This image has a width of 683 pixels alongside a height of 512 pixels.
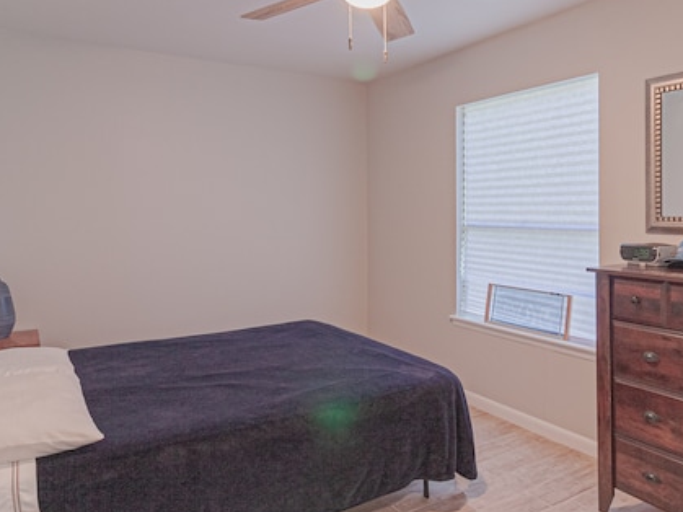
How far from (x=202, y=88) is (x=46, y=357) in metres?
2.28

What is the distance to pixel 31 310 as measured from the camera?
10.5 feet

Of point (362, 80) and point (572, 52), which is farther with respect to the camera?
point (362, 80)

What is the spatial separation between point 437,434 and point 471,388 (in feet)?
4.61

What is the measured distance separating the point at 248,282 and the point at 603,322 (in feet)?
8.26

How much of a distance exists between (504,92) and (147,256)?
264 cm

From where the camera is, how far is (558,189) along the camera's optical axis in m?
3.24

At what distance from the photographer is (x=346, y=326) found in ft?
15.2

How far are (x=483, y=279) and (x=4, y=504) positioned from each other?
3.07 m

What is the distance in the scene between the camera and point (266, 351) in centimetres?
288

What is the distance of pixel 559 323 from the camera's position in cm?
326

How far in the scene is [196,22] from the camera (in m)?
2.98

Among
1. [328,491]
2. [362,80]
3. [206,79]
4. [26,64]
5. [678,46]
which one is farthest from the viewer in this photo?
[362,80]

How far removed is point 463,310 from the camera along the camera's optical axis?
152 inches

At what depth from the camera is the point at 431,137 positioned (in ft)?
13.0

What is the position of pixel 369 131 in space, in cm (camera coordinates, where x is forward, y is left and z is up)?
(459, -24, 110)

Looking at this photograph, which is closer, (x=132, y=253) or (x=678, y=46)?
(x=678, y=46)

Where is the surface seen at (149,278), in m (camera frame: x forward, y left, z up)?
(3.61, 1.37, -0.15)

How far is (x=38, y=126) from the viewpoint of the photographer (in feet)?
10.4

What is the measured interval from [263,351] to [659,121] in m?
2.34

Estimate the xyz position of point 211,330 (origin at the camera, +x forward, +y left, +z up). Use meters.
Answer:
(3.90, 0.99, -0.56)

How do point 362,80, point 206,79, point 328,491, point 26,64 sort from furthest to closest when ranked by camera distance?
point 362,80 → point 206,79 → point 26,64 → point 328,491
